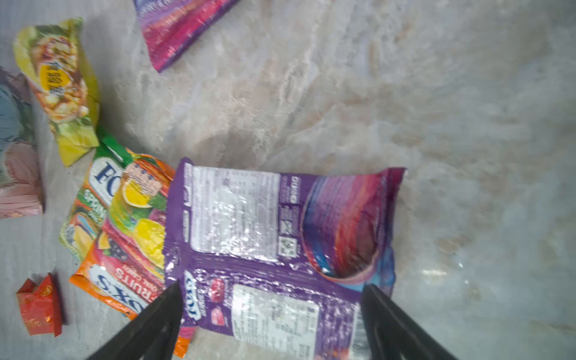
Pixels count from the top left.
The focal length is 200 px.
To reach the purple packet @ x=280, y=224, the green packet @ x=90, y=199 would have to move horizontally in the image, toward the right.
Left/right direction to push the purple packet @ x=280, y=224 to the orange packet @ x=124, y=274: left.
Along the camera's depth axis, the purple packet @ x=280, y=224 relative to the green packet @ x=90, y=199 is closer.
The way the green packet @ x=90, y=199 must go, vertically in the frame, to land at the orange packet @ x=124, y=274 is down.
